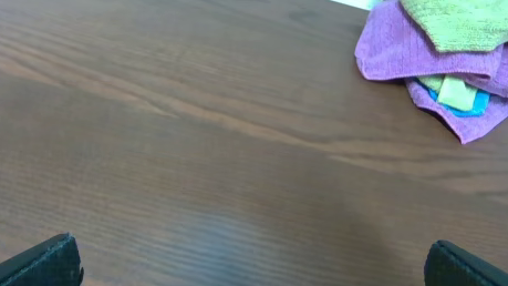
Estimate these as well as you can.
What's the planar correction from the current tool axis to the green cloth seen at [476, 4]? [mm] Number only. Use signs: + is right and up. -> 237, 41
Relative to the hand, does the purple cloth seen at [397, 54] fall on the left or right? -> right
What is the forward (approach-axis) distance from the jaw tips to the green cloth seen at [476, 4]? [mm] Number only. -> 329
